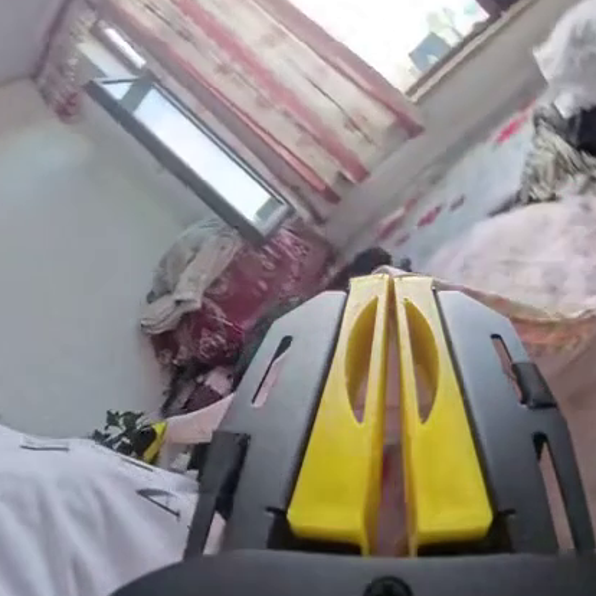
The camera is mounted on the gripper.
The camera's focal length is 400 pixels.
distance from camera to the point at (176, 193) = 2.49 m
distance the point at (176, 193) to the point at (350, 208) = 1.12 m
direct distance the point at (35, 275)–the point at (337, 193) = 1.65 m
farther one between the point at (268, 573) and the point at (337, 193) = the point at (337, 193)
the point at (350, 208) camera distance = 2.20 m
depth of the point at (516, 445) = 0.06 m
